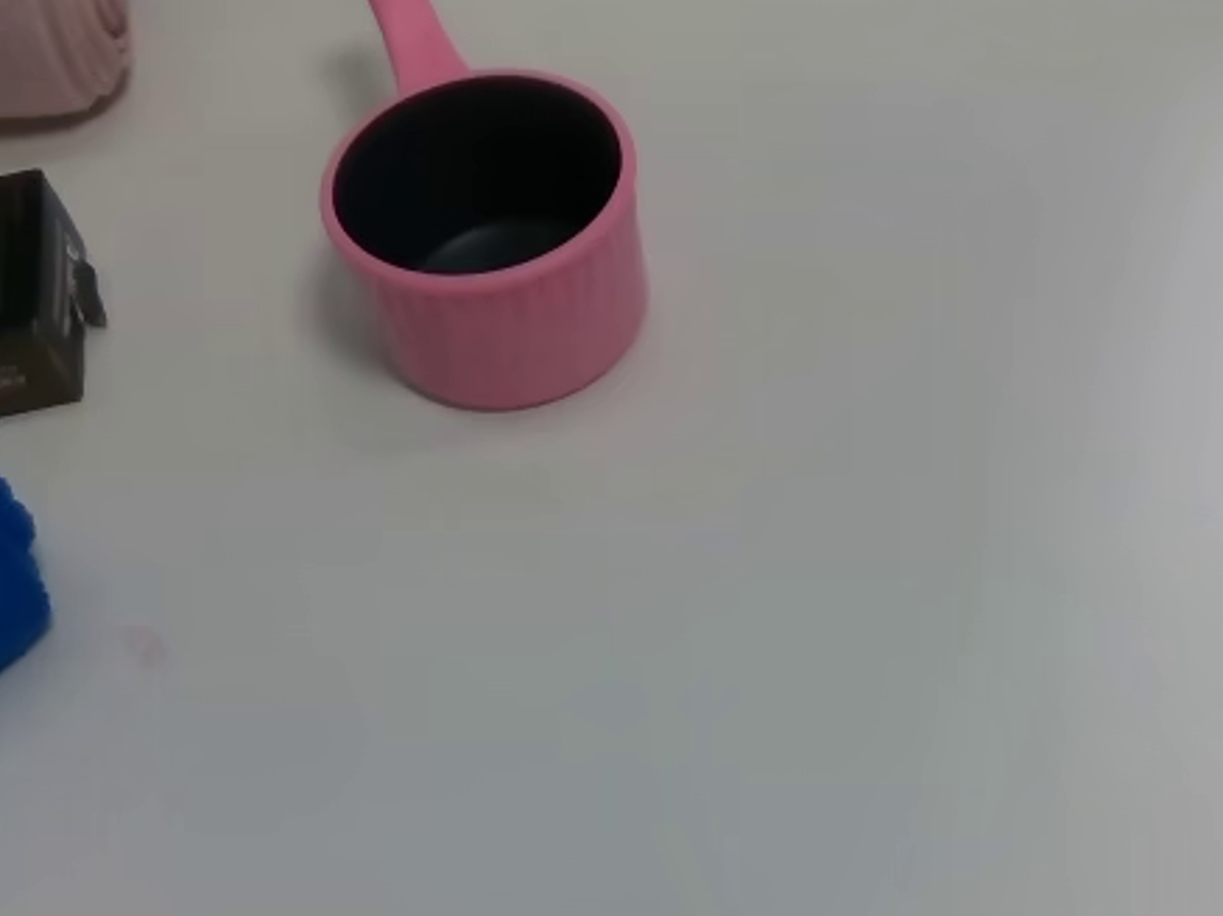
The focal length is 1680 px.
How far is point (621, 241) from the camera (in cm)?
43.8
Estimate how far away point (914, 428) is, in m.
0.442
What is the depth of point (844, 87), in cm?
53.9
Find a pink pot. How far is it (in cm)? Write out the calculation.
Pixel: (484, 235)
Endpoints: (325, 175), (635, 175)
Size in pixels = 635 − 325 = 310 px
Physical size ≈ 8.1 cm
Distance from the camera = focal length × physical size / size in pixels = 1680 × 8.1 / 310 = 43.9 cm
